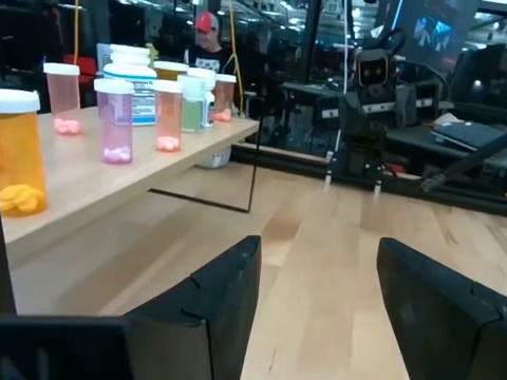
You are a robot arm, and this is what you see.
Compared with the fingertips, the white cap at <2, 100> sits off to the side by 0.170 m to the left.
The along-axis distance from the fingertips to the white cap at <2, 100> works out to 0.096 m.
To land the fingertips on the pink bottle at <114, 90>, translate the gripper 0.153 m to the left, 0.040 m up and 0.189 m forward.
In the camera picture, the vertical way to aim at the white cap at <2, 100> is up.
